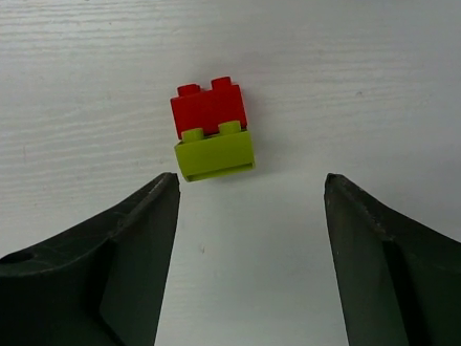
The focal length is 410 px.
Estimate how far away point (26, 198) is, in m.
0.213
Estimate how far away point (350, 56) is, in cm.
21.3
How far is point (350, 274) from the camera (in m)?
0.110
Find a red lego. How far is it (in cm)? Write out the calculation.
Position in the image: (209, 109)
Edges: (173, 115), (242, 102)
Apparent span = sqrt((242 - 173)**2 + (115 - 102)**2) = 70 px
Physical span ~ 3.1 cm
Distance = focal length * physical span / apparent span = 410 * 3.1 / 70 = 18.2 cm
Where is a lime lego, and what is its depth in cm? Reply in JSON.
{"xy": [217, 152], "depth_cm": 17.3}
